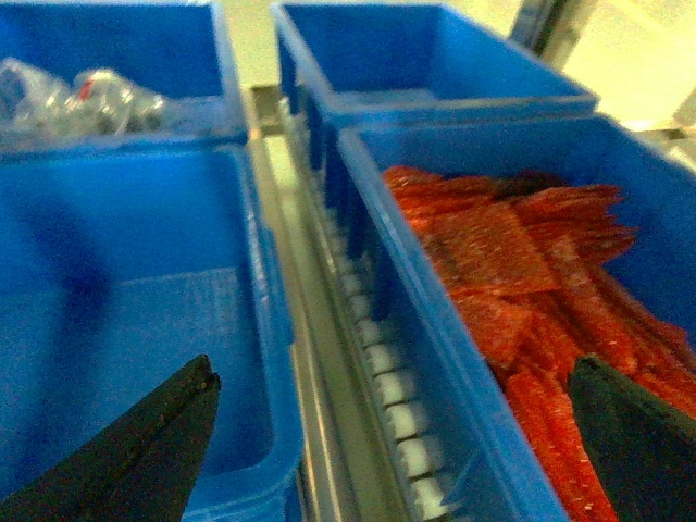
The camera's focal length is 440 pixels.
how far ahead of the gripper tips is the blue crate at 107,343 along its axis 0.260 metres
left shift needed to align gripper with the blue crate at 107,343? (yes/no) yes
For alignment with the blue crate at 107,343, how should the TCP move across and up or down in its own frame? left: 0.265 metres; down: 0.217 metres
